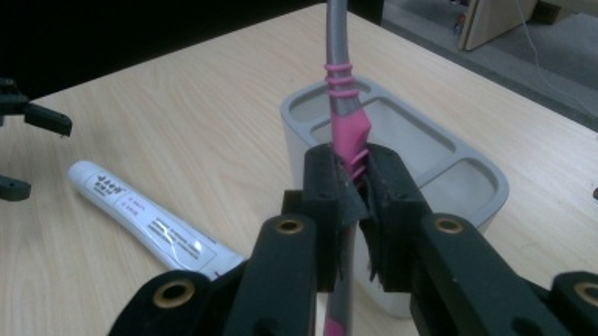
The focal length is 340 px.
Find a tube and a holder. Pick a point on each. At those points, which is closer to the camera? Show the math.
Tube: pixel (142, 214), depth ≈ 28.5 cm
Holder: pixel (462, 175), depth ≈ 21.1 cm
Depths: 21.1 < 28.5
Answer: holder
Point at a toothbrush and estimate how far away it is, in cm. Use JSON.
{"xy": [342, 61], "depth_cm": 10.6}
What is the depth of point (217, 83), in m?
0.460
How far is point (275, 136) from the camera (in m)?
0.384
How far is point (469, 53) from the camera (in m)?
1.609
